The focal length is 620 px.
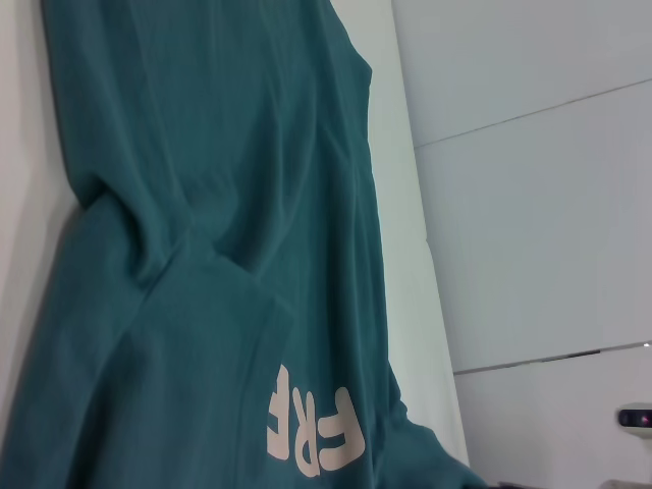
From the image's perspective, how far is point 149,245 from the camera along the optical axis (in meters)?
0.229

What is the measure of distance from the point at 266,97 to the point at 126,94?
189 mm

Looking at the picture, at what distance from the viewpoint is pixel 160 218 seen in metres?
0.240

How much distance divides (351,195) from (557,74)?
64.8 centimetres

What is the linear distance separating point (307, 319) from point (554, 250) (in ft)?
2.070

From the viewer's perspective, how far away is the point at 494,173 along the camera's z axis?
993mm

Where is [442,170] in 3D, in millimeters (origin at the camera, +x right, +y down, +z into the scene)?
(204, -129, 1027)

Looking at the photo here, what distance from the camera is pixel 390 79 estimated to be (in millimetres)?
964

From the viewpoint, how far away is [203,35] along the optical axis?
360 millimetres

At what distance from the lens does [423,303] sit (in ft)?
2.672

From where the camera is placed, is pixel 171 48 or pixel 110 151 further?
pixel 171 48

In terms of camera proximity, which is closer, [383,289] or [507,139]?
[383,289]

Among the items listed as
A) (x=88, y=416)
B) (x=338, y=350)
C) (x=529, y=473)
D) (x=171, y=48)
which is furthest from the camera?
(x=529, y=473)

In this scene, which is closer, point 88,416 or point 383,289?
point 88,416

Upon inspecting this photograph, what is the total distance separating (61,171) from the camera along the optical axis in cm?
23.0

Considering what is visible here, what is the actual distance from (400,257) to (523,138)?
383 millimetres

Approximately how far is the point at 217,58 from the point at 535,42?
0.809 metres

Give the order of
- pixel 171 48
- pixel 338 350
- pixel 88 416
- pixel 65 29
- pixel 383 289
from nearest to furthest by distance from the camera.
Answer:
pixel 88 416 → pixel 65 29 → pixel 171 48 → pixel 338 350 → pixel 383 289

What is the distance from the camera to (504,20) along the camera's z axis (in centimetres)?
105.9

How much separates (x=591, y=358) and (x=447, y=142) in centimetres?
40.4

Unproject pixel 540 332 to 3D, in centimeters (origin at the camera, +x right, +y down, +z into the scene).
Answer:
(32.0, 12.2, 90.4)

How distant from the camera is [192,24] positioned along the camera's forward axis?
350mm

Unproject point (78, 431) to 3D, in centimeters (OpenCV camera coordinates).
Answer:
(-7.4, 5.7, 19.4)
